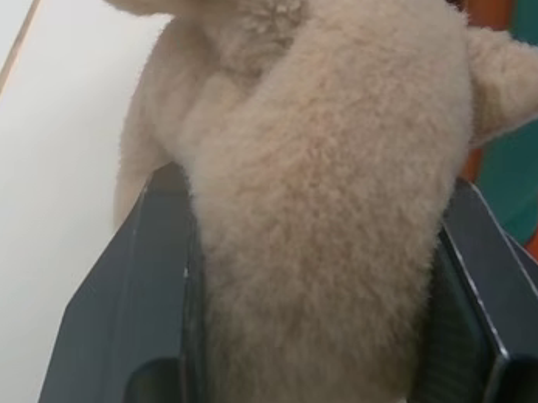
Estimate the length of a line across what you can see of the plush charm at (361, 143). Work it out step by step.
Real size ≈ 7.1 cm
Edge pixels: (117, 176), (529, 121)
Size in pixels = √((529 - 117)² + (176 - 121)²) = 416 px
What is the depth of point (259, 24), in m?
0.080
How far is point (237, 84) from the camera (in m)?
0.080
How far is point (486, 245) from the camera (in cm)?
6.5
